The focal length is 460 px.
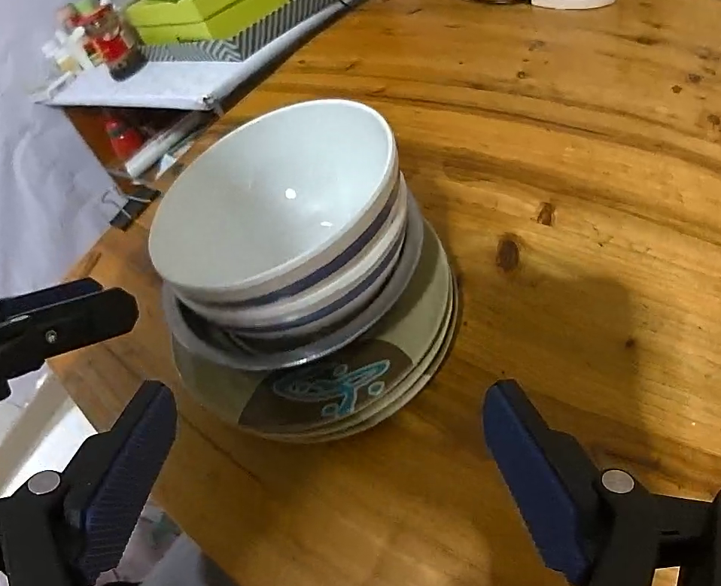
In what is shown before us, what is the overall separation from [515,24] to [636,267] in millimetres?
328

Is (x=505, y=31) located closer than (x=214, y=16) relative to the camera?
Yes

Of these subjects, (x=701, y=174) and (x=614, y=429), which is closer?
(x=614, y=429)

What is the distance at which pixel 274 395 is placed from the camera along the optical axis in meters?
0.20

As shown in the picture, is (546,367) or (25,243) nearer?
(546,367)

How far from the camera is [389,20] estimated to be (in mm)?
485

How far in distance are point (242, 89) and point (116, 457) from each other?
0.56 metres

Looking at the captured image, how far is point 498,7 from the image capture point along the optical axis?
44.9 centimetres

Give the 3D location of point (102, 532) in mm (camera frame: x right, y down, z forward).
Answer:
(-47, 46, 69)

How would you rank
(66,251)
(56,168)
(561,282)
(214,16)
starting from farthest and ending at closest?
1. (66,251)
2. (56,168)
3. (214,16)
4. (561,282)

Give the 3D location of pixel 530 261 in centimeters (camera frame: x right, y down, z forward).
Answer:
(9.4, -1.6, 24.5)

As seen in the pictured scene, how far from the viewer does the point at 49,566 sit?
51 mm

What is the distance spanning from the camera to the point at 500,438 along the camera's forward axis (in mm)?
107

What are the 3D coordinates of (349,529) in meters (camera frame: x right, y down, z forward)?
(-0.003, 0.106, 0.188)

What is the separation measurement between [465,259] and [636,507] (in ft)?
0.65

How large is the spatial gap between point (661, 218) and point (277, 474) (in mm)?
258

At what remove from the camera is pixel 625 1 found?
0.41 m

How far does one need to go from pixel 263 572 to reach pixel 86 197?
117.9cm

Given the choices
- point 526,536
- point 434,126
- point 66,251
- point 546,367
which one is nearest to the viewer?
point 526,536

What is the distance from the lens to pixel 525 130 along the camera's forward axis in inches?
12.15

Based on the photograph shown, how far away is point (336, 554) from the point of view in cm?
18.2

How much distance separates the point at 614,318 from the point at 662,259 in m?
0.05

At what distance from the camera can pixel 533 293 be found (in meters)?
0.23
